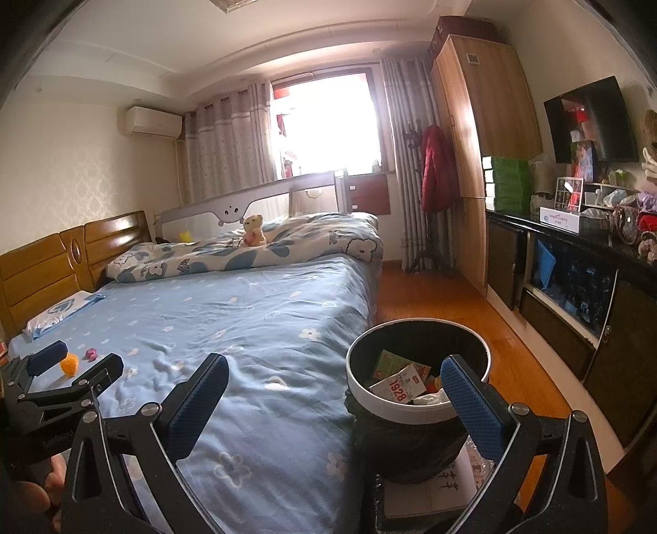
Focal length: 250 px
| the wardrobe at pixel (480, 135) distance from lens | 1.21m. |
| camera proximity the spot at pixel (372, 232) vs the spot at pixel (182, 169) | The spot at pixel (372, 232). |
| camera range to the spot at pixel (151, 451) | 0.05m. |
